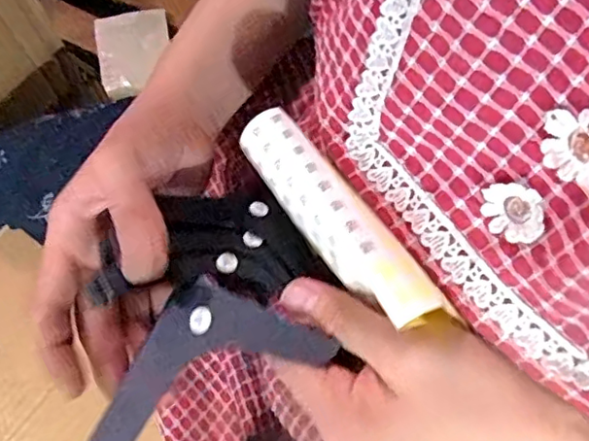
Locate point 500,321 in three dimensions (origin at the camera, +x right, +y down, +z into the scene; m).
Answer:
(0.082, 0.040, 0.244)

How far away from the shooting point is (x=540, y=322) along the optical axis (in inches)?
9.31

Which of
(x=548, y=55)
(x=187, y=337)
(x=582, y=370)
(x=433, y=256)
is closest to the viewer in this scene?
(x=548, y=55)

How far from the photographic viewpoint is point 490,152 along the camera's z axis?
235mm

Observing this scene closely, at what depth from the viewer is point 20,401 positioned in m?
0.521

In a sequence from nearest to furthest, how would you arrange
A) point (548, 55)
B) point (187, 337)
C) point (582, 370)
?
point (548, 55)
point (582, 370)
point (187, 337)

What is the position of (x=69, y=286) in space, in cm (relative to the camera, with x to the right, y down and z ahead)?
(-11.5, 3.3, 30.4)

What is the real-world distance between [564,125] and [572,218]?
0.109 feet

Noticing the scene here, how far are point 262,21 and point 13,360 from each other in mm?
368

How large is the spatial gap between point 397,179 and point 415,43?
61mm

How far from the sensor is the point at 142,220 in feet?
0.911

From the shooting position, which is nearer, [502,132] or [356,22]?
[502,132]

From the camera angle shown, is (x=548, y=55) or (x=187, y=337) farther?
(x=187, y=337)

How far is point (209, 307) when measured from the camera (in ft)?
0.933

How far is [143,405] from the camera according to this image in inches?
10.70

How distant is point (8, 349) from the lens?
20.73 inches

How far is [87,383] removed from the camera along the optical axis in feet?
0.987

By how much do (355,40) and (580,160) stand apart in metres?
0.106

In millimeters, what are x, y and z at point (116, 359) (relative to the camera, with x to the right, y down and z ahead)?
(-93, 72, 313)

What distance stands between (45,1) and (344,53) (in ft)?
3.308

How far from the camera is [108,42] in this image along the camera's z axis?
3.423ft

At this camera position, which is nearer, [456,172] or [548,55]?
[548,55]
